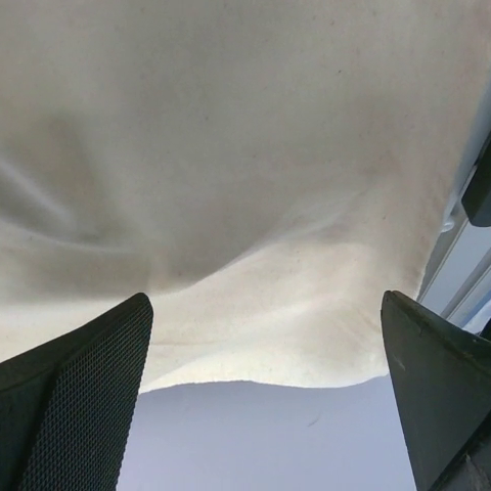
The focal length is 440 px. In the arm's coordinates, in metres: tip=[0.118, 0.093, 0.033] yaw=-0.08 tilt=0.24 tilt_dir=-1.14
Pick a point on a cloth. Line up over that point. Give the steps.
Cloth: at (95, 150)
Where the gripper would land: (260, 248)
Gap right in the picture: about -0.041 m
Gap up in the picture: about 0.053 m
Picture right, in the arm's axes = (cos(yaw), sin(yaw)) = (cos(-0.08), sin(-0.08)) = (0.997, -0.080)
Picture up, in the arm's axes = (-sin(yaw), cos(yaw)) = (0.080, 0.997)
Move = gap right * picture right + gap up * picture up = -0.041 * (0.997, -0.080) + 0.053 * (0.080, 0.997) = (-0.037, 0.056) m
Goal = tip + move = (0.118, 0.093) + (-0.037, 0.056) = (0.081, 0.149) m
Length of the move = sqrt((-0.037)^2 + 0.056^2) = 0.067 m
Lined up before the move (within 0.02 m)? 0.067 >= 0.02, so no
